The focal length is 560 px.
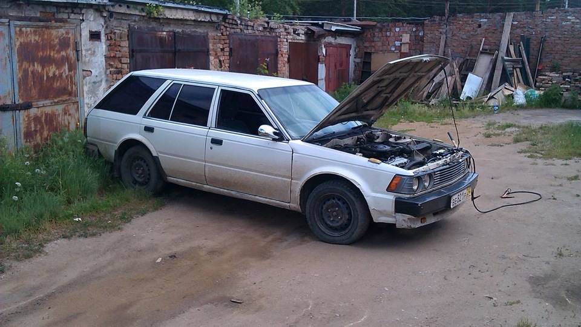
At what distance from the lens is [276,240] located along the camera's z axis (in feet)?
19.8

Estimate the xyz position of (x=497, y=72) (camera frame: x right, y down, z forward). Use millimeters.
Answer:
(7034, -3070, 18891)

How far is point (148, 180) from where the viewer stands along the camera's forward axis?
721 cm

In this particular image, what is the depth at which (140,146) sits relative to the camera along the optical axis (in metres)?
7.20

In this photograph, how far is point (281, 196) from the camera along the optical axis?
20.0 ft

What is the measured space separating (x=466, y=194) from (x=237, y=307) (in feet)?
9.81

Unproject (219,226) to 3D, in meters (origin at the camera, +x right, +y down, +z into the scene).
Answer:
(-0.82, 0.73, 6.50)

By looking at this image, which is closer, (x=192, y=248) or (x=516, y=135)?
(x=192, y=248)

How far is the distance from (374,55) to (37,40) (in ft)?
47.8

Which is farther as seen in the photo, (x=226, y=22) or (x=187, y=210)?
(x=226, y=22)

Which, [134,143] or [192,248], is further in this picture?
[134,143]

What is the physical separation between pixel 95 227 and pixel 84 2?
157 inches

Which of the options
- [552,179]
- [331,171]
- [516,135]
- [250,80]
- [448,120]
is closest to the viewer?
[331,171]

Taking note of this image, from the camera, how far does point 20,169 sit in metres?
6.89

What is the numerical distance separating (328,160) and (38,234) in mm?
3241

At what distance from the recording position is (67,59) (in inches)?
335

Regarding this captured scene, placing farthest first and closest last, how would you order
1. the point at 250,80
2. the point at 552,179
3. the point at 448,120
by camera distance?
the point at 448,120
the point at 552,179
the point at 250,80

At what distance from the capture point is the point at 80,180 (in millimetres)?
7098

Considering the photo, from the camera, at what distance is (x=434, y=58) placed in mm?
6426

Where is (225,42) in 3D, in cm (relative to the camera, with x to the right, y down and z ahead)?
(-148, -275, 1267)

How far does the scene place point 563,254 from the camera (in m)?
5.47

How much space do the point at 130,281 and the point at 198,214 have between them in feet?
6.56

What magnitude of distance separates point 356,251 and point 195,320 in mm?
1982
